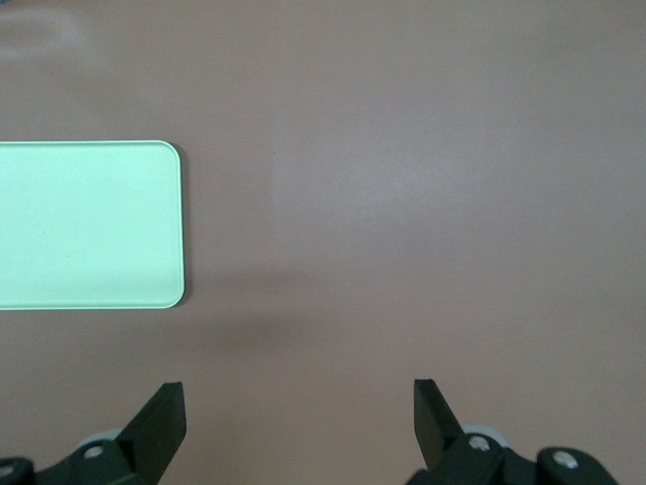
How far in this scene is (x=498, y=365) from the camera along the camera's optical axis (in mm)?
640

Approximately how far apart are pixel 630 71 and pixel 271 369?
29.15 inches

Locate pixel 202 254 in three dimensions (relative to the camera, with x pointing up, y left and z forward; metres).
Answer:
(-0.016, 0.198, 0.628)

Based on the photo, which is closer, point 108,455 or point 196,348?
point 108,455

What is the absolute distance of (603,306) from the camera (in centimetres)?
63.3

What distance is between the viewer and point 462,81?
60.8cm

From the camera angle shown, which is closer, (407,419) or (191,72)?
(191,72)

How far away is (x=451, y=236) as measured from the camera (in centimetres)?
62.5

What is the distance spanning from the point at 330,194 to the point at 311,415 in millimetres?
366

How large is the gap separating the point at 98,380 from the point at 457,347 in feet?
1.958

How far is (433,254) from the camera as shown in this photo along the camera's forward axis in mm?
627

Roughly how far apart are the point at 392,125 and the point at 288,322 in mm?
355

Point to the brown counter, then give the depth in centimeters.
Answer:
(423, 201), 62.1 centimeters

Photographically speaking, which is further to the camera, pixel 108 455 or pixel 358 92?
pixel 358 92

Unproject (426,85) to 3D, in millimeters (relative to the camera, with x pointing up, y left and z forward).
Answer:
(248, -158, 609)

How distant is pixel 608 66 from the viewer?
60.5 centimetres

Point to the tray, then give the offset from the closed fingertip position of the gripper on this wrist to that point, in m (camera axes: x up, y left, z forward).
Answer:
(92, 226), offset (0.087, 0.362, 0.456)

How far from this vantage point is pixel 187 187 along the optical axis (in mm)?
621

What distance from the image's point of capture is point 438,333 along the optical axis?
0.636m
